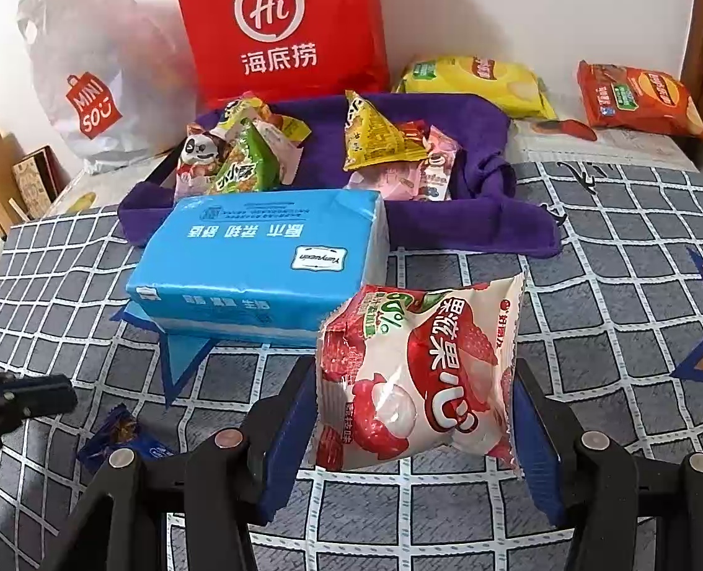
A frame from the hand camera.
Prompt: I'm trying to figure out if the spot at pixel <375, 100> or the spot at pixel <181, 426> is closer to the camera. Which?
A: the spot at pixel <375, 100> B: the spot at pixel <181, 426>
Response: B

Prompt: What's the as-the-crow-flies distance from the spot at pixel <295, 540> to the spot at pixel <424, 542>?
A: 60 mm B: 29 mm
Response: A

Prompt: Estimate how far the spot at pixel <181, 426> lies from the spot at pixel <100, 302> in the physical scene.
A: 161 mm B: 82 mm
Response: A

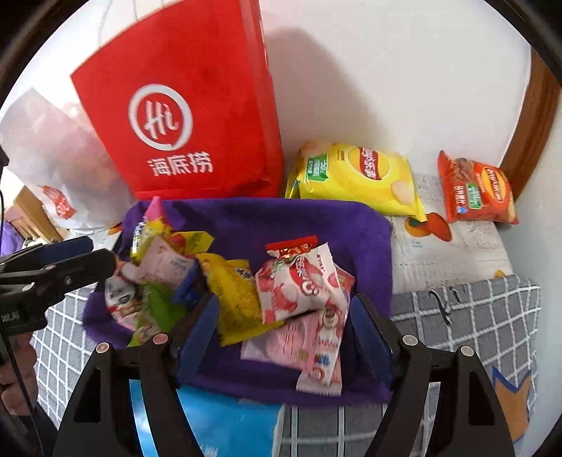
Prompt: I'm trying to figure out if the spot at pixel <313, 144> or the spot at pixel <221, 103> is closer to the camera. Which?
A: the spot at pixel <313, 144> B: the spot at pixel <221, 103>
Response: B

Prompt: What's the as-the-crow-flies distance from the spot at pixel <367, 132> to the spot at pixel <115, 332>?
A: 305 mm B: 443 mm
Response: B

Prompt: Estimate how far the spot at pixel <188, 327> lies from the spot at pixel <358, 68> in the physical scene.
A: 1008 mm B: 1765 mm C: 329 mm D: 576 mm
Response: C

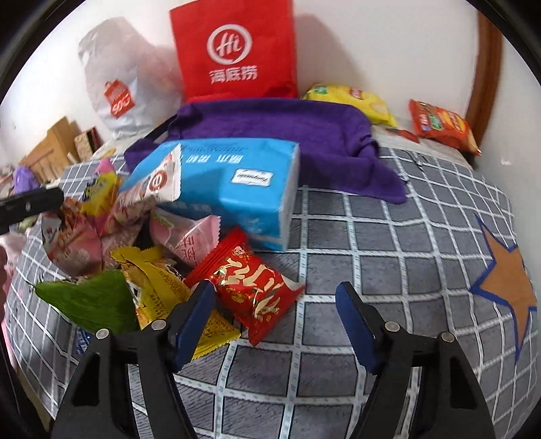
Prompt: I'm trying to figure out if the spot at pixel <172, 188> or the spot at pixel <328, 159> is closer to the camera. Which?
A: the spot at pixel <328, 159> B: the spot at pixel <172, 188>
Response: B

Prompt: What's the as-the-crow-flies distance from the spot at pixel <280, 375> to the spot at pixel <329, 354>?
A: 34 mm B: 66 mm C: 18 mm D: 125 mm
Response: A

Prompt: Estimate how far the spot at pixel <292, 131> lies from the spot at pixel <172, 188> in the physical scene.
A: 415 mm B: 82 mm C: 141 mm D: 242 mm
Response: D

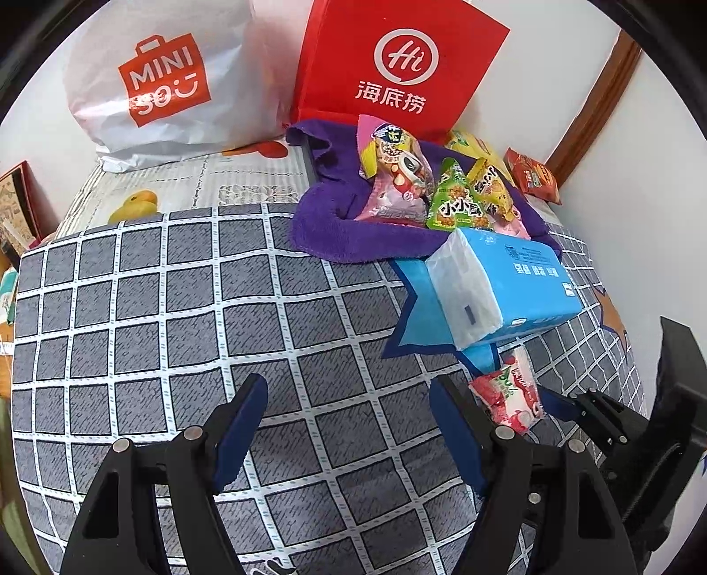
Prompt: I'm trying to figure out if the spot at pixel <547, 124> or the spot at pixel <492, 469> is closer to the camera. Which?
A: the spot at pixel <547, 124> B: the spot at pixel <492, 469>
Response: B

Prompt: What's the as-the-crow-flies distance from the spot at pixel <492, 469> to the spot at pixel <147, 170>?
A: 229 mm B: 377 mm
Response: B

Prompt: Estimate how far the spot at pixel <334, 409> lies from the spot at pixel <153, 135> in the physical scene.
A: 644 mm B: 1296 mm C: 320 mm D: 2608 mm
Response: C

